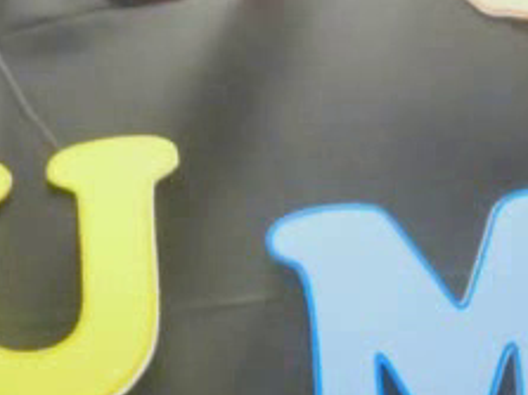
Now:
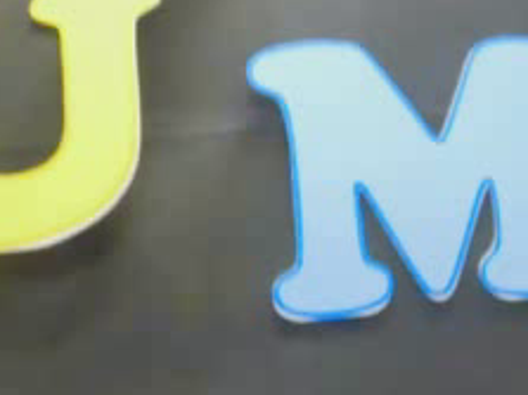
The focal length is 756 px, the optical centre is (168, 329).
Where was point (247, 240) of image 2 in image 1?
out of view
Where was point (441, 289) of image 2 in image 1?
out of view
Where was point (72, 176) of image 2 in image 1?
[91, 353]
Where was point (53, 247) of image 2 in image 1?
out of view
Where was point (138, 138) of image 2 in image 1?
[157, 313]
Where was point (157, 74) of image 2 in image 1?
[176, 241]
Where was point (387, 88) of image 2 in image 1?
[408, 253]
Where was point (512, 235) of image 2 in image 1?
out of view
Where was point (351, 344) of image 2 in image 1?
out of view
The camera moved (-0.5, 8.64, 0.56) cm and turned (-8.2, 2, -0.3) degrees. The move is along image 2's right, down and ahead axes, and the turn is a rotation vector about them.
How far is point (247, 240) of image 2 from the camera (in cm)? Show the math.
In image 1: out of view, so can't triangulate
Estimated depth ~ 72.2 cm
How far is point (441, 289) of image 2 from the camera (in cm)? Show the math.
In image 1: out of view, so can't triangulate
Estimated depth ~ 69.9 cm
